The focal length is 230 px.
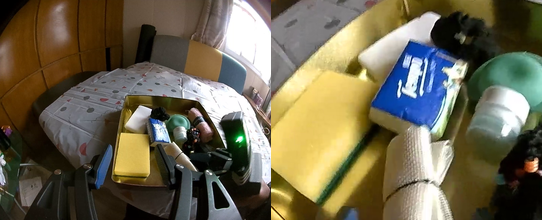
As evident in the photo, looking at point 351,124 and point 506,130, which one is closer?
point 506,130

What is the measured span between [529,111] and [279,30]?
46.6 cm

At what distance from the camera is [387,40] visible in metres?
0.234

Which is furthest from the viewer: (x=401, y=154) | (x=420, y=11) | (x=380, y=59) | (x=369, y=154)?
(x=420, y=11)

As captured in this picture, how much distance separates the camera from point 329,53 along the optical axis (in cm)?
21.1

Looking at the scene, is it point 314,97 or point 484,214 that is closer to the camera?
point 484,214

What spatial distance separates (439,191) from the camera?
0.368 ft

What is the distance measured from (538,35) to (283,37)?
40.2 centimetres

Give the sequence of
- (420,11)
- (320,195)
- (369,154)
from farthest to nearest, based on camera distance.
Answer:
(420,11) > (369,154) > (320,195)

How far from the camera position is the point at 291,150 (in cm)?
14.9

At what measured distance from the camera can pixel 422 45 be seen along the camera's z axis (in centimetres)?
18.4

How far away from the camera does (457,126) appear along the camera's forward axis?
0.575 ft

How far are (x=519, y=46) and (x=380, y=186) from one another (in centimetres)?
19.7

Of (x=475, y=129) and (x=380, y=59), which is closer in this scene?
(x=475, y=129)

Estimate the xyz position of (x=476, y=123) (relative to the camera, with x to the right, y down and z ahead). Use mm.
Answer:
(43, 8, 140)

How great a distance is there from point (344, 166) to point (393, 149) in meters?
0.054

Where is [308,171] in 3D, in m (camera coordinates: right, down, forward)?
(-0.066, 0.039, 0.142)

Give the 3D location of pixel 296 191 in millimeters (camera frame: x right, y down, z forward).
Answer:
(-91, 63, 167)

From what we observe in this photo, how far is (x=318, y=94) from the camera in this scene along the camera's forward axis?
0.183 m

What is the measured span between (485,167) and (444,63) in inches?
3.27

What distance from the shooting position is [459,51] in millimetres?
183

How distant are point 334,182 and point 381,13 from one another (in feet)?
0.621

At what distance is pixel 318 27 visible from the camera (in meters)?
0.356
